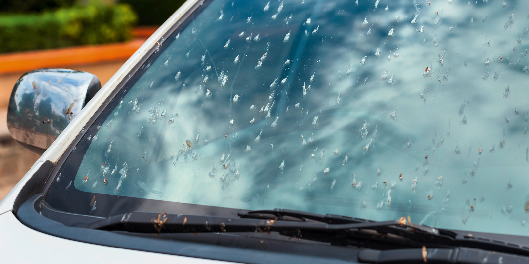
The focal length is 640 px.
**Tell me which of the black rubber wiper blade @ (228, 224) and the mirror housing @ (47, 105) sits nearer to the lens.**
the black rubber wiper blade

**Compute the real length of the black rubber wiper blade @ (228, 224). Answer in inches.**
21.4 inches

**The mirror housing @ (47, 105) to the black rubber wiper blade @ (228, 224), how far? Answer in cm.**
60.8 centimeters

